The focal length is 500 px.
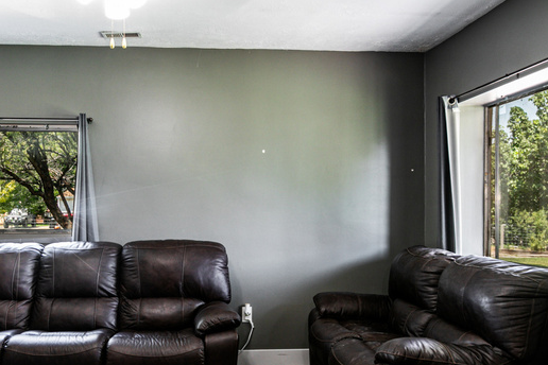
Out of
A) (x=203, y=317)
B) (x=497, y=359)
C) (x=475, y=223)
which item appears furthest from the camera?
(x=475, y=223)

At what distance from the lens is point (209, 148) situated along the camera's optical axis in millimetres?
4203

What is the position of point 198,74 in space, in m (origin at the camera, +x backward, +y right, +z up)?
(-4.22, -0.65, 0.89)

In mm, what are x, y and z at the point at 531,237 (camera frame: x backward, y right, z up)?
(-3429, 1668, -372)

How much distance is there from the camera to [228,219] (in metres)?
4.18

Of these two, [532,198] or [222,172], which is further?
[222,172]

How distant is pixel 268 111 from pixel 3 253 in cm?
236

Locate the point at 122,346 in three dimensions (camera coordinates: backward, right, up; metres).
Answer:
(-2.91, -0.93, -1.00)

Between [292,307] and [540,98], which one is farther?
[292,307]

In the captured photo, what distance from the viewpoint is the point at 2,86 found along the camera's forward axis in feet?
13.0

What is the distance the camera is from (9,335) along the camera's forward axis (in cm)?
292

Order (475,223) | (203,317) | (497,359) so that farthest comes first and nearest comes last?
(475,223)
(203,317)
(497,359)

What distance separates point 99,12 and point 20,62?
1.08 metres

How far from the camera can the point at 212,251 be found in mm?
3746

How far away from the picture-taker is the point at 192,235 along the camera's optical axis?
4137 mm

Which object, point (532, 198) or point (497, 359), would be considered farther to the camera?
point (532, 198)

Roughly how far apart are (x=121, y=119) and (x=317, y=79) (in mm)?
1674

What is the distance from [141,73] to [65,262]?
1678mm

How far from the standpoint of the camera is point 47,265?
3.49m

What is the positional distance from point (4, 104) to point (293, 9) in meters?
2.41

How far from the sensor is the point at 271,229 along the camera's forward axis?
4.23 meters

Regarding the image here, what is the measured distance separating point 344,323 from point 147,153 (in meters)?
2.08

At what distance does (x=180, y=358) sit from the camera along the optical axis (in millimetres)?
2902
